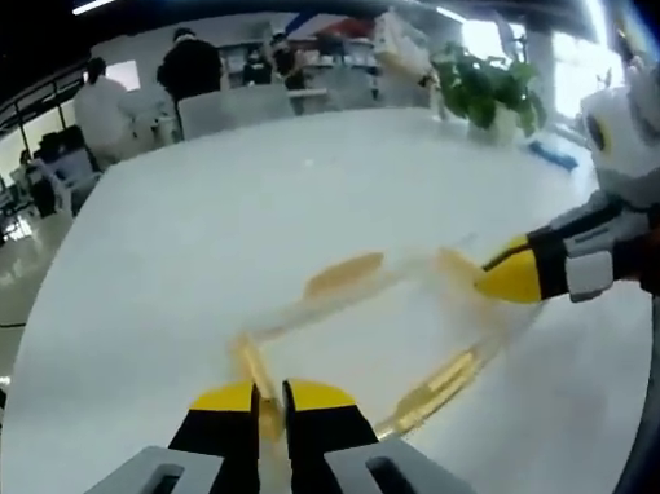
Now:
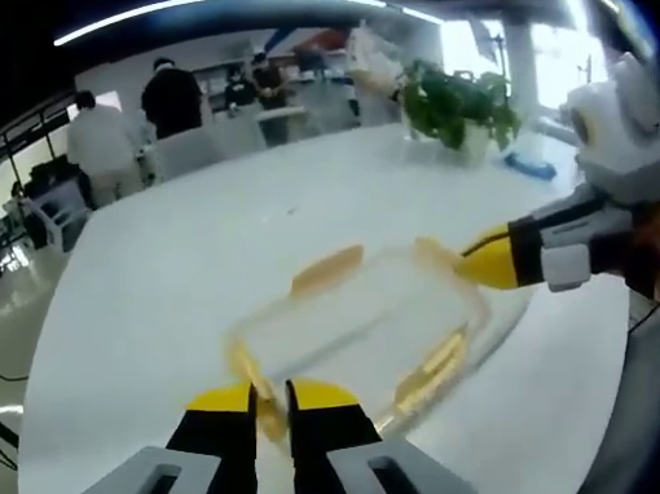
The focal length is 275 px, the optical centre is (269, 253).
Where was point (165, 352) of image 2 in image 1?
[210, 277]
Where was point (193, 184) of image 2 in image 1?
[220, 141]
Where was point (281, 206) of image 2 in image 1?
[323, 156]
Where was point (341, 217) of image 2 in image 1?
[388, 168]
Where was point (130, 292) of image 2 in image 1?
[159, 225]
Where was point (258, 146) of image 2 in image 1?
[281, 113]
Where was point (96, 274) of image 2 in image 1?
[116, 213]
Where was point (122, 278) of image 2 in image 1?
[149, 214]
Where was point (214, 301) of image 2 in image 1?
[267, 228]
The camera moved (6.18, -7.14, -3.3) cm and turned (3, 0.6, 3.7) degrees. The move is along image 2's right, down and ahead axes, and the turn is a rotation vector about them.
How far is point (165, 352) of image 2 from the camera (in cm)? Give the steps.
Match in image 1: (210, 277)
Lens distortion: too large to triangulate
Depth by eye ≈ 27.5 cm
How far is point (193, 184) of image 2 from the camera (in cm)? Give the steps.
Match in image 1: (220, 141)
Lens distortion: too large to triangulate
Depth by eye ≈ 82.4 cm
